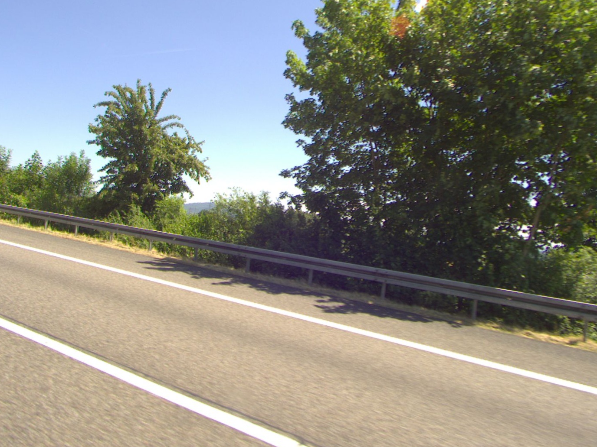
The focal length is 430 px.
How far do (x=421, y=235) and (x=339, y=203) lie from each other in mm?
2612

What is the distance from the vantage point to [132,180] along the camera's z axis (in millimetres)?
19524

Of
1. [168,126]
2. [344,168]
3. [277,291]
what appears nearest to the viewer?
[277,291]

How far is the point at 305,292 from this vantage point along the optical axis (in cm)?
1005

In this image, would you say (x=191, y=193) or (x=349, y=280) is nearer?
(x=349, y=280)

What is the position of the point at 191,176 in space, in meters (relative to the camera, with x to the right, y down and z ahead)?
(-5.12, -2.19, 20.21)

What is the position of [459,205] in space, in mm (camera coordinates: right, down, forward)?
(4415, -484, 12024)

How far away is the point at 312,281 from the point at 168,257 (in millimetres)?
4700

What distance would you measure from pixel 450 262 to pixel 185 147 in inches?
554

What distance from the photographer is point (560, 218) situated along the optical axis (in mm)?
13062

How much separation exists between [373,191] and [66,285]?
415 inches

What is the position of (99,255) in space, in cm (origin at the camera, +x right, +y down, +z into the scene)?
(-560, 86, 1174)

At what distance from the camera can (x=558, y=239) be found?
42.4ft

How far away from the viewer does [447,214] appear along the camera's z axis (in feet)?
38.4

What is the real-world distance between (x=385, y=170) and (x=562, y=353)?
675cm

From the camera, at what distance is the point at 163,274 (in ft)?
32.3

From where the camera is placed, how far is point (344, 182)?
535 inches

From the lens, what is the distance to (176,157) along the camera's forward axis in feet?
64.5

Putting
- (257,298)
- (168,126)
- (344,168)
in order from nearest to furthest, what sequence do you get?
(257,298) → (344,168) → (168,126)

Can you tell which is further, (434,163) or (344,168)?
(344,168)

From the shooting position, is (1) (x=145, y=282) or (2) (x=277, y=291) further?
(2) (x=277, y=291)

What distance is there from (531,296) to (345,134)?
6529 millimetres

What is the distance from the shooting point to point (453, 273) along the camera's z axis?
1209 centimetres
